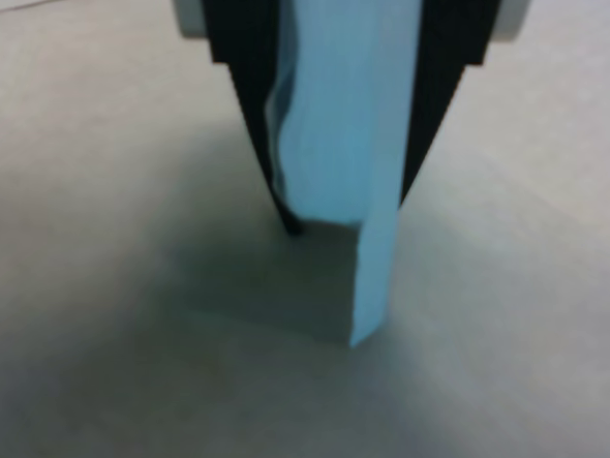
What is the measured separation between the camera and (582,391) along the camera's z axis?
10.2 centimetres

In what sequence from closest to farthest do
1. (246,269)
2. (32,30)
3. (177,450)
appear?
(177,450)
(246,269)
(32,30)

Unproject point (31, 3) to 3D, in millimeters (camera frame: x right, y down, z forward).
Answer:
(-61, -50, 144)

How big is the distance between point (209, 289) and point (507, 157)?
7.4cm

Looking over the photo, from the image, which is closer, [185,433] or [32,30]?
[185,433]

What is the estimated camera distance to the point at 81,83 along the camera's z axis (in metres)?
0.129

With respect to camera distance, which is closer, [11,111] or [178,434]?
[178,434]

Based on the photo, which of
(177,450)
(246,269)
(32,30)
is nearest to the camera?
(177,450)

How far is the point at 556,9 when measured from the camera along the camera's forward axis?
192 millimetres

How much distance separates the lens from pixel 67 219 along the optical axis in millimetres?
106

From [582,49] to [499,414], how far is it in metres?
0.123

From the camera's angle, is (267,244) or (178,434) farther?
(267,244)

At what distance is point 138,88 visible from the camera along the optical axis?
0.131 metres

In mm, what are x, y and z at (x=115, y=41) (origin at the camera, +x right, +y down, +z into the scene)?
(-41, -41, 141)

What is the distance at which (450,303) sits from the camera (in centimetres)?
10.8

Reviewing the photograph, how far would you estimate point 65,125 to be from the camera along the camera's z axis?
120 mm

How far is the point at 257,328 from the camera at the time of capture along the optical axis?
0.322 feet

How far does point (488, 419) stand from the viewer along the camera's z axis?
9.6 cm

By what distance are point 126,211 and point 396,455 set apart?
59mm

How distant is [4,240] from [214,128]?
0.044 m

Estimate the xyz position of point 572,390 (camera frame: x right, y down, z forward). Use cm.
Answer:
(4.3, 2.6, 10.2)

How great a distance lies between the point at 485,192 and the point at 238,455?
73mm
